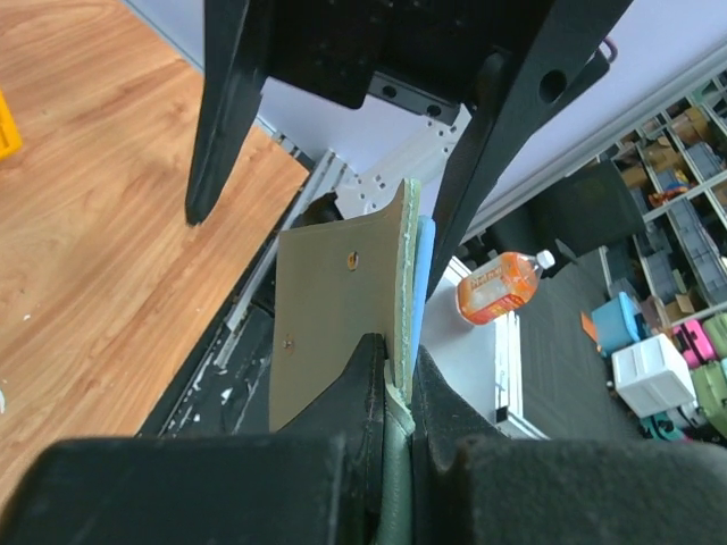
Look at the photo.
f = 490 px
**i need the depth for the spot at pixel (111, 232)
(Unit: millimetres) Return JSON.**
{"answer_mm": 555}

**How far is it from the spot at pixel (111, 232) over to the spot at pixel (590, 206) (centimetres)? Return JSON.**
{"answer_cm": 253.5}

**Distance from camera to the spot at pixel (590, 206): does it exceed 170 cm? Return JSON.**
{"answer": true}

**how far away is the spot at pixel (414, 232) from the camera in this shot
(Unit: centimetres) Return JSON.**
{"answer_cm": 13.1}

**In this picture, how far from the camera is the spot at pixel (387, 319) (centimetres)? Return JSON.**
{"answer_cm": 13.5}

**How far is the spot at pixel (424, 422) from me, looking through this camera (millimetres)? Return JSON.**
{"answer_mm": 80}

